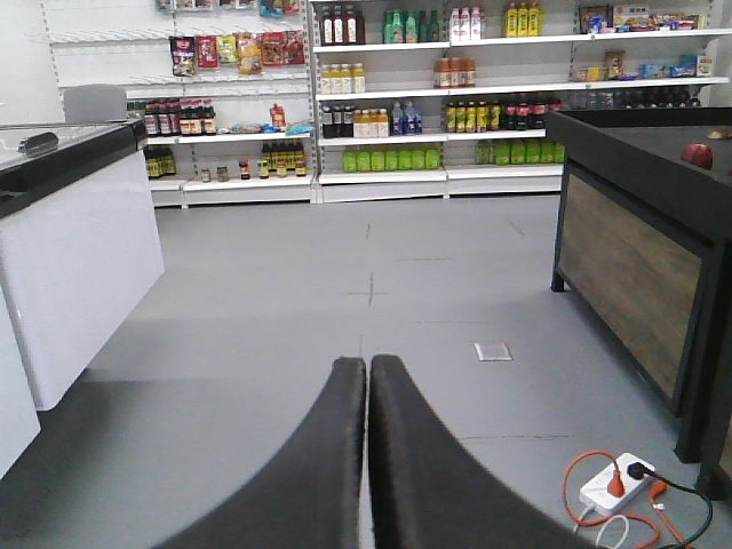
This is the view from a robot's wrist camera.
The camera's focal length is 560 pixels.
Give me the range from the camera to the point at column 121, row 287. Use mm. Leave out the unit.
1610
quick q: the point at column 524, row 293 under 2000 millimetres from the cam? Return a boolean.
false
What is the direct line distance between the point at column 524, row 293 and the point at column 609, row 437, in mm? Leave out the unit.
954
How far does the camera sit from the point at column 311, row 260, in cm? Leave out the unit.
294.4
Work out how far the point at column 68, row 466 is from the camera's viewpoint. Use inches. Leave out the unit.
61.3
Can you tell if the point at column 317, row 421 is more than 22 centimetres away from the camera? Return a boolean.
false
